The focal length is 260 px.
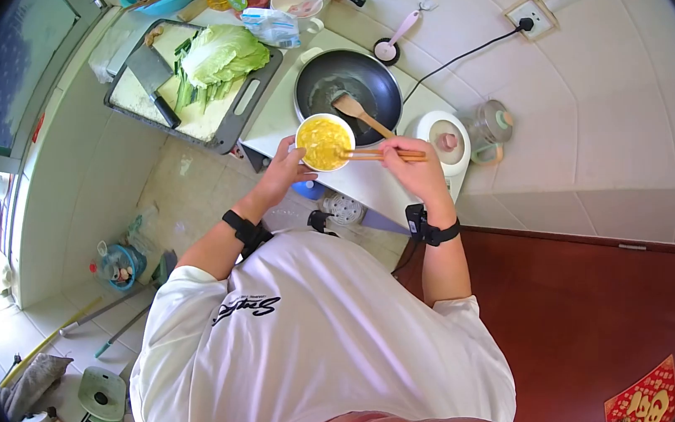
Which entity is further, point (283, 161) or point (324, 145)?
point (324, 145)

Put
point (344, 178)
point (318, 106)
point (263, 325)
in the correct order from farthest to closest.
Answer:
point (344, 178) > point (318, 106) > point (263, 325)

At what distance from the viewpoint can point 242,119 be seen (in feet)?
1.59

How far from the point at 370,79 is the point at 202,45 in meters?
0.44

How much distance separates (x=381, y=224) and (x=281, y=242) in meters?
1.06

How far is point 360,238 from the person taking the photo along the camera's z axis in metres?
1.44

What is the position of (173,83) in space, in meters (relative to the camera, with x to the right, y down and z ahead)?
(-0.380, -0.296, 0.448)

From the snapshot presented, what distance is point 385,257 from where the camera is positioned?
145.3 cm

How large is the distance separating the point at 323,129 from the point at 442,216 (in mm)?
288

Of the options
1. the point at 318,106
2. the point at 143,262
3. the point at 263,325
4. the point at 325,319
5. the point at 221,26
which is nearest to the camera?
the point at 263,325

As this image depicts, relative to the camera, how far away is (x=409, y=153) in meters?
0.38

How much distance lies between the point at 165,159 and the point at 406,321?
4.669 ft

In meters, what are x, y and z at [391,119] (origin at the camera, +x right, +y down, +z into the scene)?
(0.149, -0.254, 0.667)

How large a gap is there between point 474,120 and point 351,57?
0.40 metres

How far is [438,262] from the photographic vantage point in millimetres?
410

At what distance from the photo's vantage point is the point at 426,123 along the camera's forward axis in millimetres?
653

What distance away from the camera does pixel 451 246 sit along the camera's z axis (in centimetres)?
39.5

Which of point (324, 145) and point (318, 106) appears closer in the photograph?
point (324, 145)

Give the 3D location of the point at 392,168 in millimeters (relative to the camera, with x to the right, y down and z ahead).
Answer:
(85, -66, 388)

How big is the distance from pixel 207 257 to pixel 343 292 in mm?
220

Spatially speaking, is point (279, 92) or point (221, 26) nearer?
point (221, 26)

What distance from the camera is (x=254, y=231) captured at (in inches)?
17.35

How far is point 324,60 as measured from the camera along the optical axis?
64.6 centimetres
